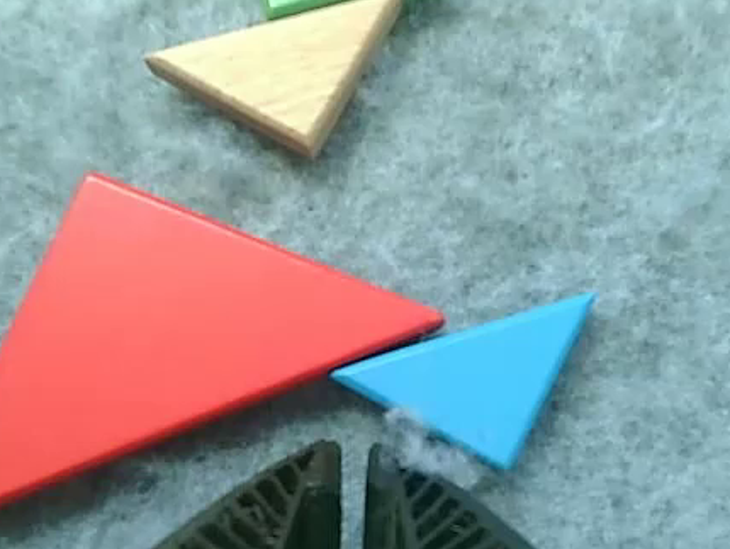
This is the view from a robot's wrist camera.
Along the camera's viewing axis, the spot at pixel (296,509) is 103 millimeters out.
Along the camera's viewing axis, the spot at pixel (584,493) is 132 millimeters out.
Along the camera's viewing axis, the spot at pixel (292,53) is 140 millimeters out.
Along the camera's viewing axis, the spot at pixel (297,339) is 129 millimeters out.
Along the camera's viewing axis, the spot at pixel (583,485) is 132 millimeters out.
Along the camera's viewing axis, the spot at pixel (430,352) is 129 millimeters out.
